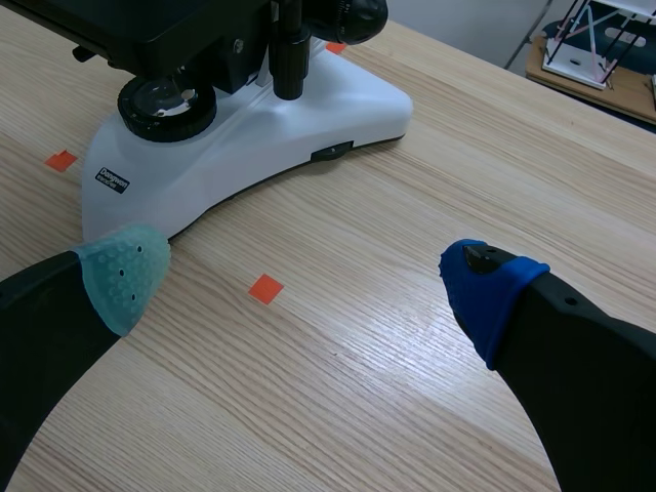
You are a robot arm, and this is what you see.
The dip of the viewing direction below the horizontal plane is 59 degrees.
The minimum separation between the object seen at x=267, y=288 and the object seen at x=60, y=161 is 20 cm.
